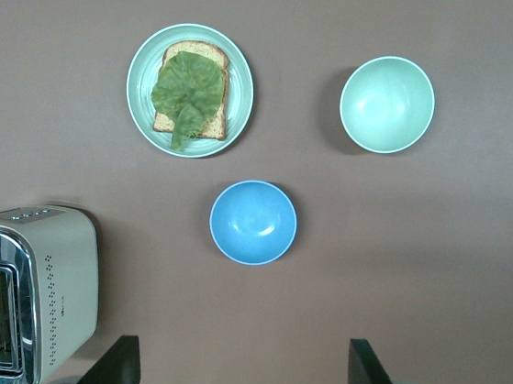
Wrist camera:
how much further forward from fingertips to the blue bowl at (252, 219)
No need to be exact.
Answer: 44 cm
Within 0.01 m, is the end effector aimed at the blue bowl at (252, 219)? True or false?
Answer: false
